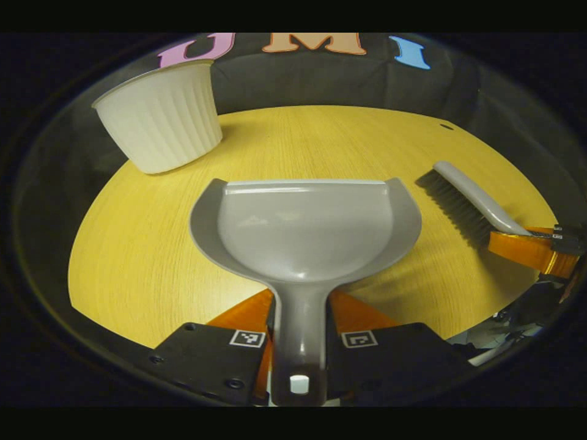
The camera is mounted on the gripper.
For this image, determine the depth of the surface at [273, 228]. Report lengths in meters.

Roughly 0.160 meters from the viewpoint.

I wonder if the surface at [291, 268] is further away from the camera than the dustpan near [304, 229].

Nope

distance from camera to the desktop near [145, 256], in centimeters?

14.9 centimeters, roughly.

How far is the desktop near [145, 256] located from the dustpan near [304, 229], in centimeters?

Estimated: 15.9 centimeters.

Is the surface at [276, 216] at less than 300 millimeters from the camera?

Yep

